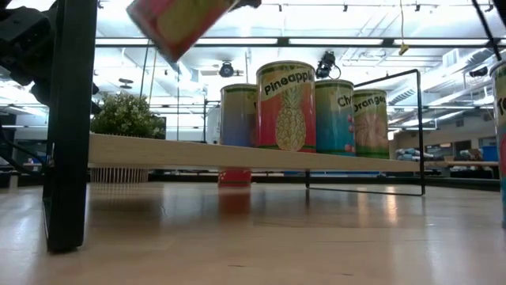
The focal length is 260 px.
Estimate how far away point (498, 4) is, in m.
0.367
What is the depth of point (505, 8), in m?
0.363
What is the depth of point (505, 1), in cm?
35.9
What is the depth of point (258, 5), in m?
0.351
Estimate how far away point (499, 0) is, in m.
0.365
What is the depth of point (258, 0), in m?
0.341
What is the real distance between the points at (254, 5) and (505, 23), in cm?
36.1
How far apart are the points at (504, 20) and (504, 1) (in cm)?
2.5
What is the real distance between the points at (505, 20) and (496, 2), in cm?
2.8
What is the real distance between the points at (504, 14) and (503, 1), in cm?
1.8
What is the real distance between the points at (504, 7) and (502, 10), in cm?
0.4
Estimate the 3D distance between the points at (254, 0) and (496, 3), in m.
0.347
